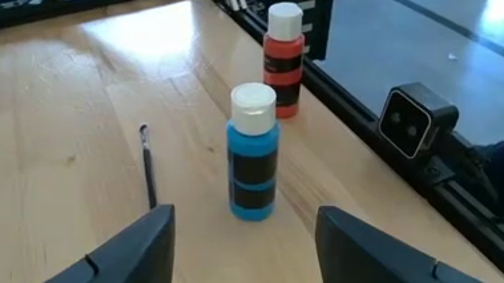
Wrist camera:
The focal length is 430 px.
1. If the image is rotated 180 degrees, which side of the blue paint bottle near (x=253, y=154) does the thin dark paintbrush near (x=149, y=165) end up on: left or right?
right
2. Turning the photo upside down by spinning it 180 degrees, on which side would the thin dark paintbrush near (x=149, y=165) appear, right or left?
right
